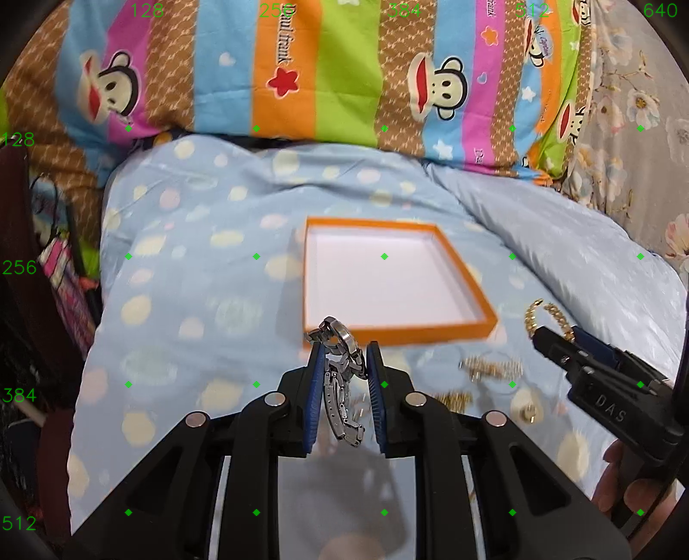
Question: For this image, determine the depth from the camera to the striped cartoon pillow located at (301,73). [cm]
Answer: approximately 41.9cm

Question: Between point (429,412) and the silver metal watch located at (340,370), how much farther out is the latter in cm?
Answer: approximately 5.2cm

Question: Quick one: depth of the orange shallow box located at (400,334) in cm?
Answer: approximately 23.9cm

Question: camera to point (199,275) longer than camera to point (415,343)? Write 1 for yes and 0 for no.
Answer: 1

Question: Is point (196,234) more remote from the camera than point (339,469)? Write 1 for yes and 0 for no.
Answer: 1

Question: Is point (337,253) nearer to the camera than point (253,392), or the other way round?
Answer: point (253,392)

